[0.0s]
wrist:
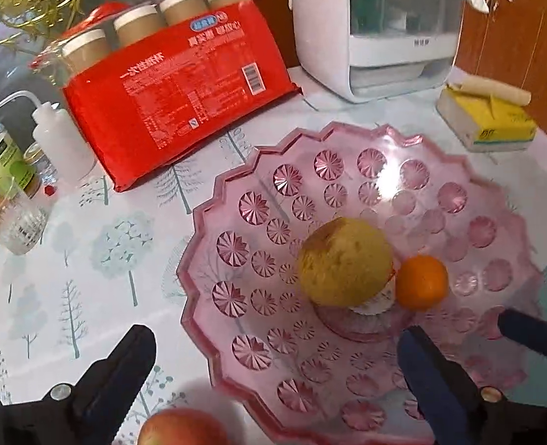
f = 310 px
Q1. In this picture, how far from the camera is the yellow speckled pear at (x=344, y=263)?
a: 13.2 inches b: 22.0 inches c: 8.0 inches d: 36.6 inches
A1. c: 8.0 inches

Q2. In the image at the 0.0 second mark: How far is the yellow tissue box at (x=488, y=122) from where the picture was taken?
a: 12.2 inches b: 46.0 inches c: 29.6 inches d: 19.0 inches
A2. a: 12.2 inches

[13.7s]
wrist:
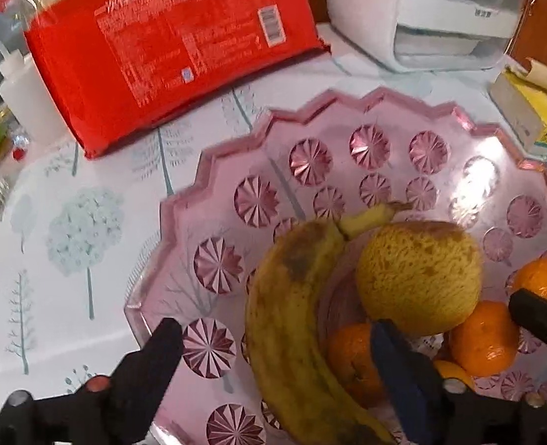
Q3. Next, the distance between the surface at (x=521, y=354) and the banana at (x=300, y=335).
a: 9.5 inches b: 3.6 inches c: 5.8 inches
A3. c: 5.8 inches

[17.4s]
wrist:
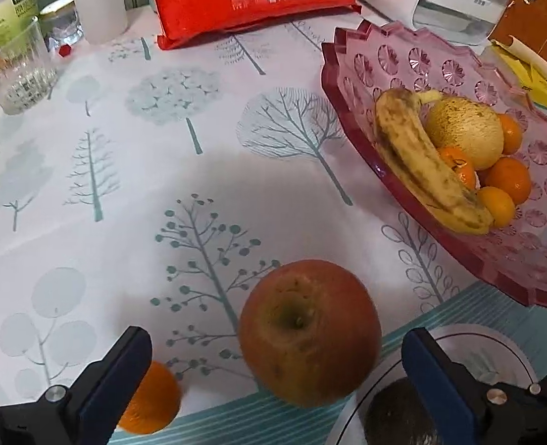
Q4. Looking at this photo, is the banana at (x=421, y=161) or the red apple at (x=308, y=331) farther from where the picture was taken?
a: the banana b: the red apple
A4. a: the banana

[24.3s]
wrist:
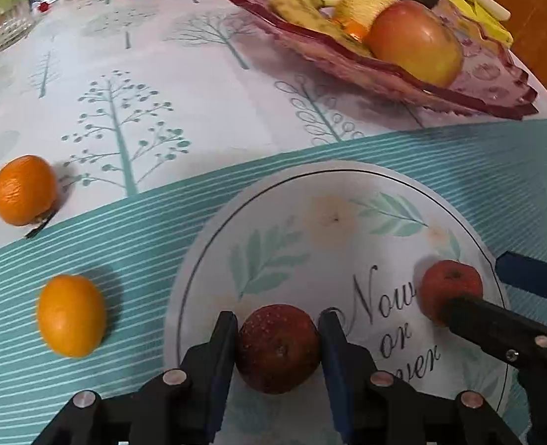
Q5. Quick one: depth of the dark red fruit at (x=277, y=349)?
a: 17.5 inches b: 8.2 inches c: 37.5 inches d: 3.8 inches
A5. d: 3.8 inches

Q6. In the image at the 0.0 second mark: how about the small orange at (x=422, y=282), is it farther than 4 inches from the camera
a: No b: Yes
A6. b: Yes

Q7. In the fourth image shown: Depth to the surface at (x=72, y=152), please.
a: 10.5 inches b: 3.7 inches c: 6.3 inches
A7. c: 6.3 inches

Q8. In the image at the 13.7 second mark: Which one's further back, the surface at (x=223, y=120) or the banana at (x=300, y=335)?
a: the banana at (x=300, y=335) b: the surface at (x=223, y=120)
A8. b: the surface at (x=223, y=120)

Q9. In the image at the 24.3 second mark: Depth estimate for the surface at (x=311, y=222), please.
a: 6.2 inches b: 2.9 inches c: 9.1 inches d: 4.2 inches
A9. a: 6.2 inches

